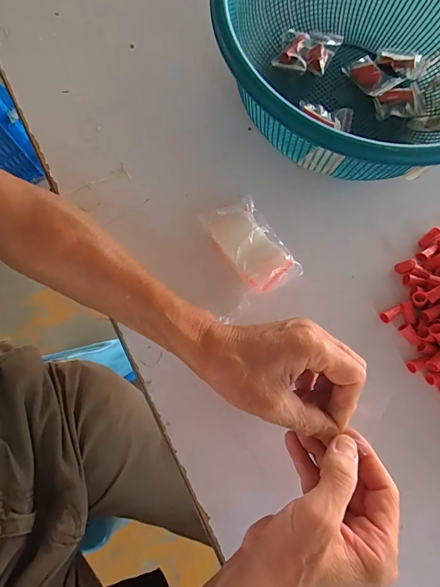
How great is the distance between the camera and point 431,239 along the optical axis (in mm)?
349

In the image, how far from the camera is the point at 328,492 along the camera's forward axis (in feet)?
0.70

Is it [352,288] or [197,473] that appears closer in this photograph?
[197,473]

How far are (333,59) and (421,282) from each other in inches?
10.78

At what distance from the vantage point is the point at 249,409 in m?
0.24

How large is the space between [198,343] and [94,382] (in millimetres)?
224

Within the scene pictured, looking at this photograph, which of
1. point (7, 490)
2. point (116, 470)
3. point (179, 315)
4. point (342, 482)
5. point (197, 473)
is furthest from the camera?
point (116, 470)

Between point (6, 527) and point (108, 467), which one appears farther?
point (108, 467)

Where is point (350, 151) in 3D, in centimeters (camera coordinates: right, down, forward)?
(9.8, -10.6, 25.5)

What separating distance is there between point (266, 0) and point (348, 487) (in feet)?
1.53

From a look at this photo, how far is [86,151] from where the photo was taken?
1.221 feet

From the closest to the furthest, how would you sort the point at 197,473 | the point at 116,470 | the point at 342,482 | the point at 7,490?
the point at 342,482
the point at 197,473
the point at 7,490
the point at 116,470

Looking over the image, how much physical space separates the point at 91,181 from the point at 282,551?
355 mm

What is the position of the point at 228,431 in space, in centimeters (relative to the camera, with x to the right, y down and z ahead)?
(0.7, 12.5, 30.7)

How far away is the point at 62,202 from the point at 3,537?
31.9cm

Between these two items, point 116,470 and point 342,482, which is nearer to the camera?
point 342,482

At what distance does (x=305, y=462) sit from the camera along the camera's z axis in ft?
0.88

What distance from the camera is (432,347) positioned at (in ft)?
1.06

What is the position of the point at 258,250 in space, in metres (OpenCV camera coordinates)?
(0.037, -0.042, 0.329)

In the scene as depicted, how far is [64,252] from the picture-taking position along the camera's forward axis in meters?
0.27

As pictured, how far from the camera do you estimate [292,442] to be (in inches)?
10.72

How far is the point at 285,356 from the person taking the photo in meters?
0.23
